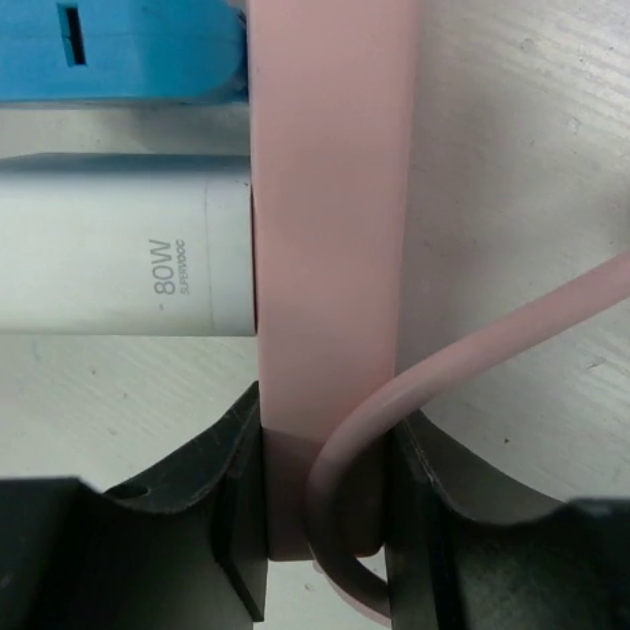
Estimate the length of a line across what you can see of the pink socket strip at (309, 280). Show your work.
Physical span: about 2.6 cm
Edge pixels: (258, 280), (398, 280)
Apparent span = 398 - 258 = 140 px
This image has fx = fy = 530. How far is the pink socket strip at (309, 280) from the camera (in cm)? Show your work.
Depth = focal length * physical span / apparent span = 530 * 2.6 / 140 = 9.8 cm
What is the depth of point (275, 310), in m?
0.100
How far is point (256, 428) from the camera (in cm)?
10.9
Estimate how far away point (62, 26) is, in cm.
7.5
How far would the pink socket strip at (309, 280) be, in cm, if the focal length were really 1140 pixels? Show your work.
Depth = focal length * physical span / apparent span = 1140 * 2.6 / 140 = 21.2 cm
